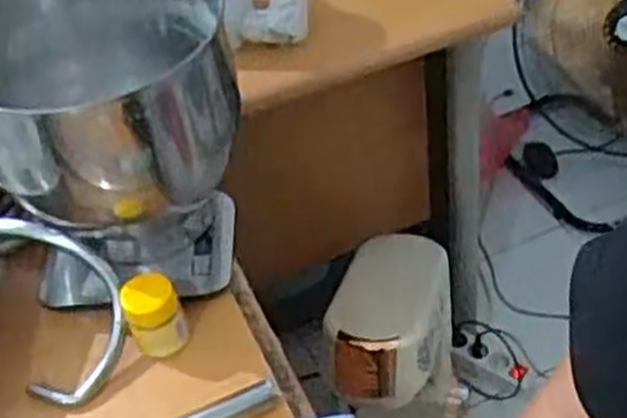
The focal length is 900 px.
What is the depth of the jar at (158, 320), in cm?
76.2
